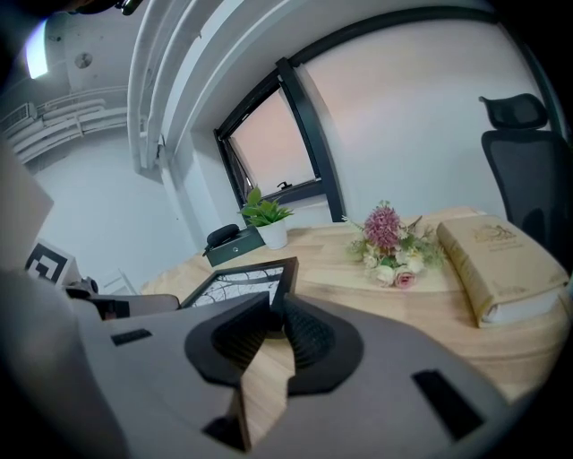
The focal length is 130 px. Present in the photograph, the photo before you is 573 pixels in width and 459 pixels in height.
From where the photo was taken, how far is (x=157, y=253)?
1.372 meters

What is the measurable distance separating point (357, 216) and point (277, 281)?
2.707 feet

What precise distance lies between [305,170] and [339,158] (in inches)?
11.36

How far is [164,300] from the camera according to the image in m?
0.119

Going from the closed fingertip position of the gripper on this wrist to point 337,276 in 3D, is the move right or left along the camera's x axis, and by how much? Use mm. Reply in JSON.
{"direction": "right", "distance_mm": 116}

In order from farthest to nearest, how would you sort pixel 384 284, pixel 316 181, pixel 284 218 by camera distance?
pixel 316 181
pixel 284 218
pixel 384 284

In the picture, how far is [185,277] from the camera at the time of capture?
49.5 centimetres

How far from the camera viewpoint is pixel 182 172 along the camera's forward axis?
140.6 centimetres

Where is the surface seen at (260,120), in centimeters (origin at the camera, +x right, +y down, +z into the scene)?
(-17.0, -89.6, 93.3)

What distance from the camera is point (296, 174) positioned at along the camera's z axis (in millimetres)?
1008

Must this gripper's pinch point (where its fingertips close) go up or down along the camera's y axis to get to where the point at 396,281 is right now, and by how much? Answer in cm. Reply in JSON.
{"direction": "down", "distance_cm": 2.4}

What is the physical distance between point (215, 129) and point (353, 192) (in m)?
1.398

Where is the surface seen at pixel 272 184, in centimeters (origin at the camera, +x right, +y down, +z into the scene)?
(-7.5, -41.3, 120.5)

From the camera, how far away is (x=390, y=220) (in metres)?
0.177

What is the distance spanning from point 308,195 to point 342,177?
0.252 metres

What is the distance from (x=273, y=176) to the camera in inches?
45.42

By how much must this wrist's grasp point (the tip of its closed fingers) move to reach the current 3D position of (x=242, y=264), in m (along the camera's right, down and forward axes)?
(-0.125, 0.069, 0.337)

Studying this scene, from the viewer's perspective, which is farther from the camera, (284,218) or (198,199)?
(198,199)

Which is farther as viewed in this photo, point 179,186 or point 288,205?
point 179,186

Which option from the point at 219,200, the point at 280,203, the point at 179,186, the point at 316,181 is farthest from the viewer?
the point at 179,186

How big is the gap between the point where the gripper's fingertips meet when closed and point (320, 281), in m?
0.171

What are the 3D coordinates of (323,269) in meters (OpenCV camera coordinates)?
(0.093, 0.087, 0.278)

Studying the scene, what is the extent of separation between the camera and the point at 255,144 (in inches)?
42.79

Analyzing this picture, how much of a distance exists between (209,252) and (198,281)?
0.122 meters

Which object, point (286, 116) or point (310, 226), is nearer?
point (310, 226)

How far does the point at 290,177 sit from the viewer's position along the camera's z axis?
3.477 ft

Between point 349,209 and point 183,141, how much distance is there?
5.641 ft
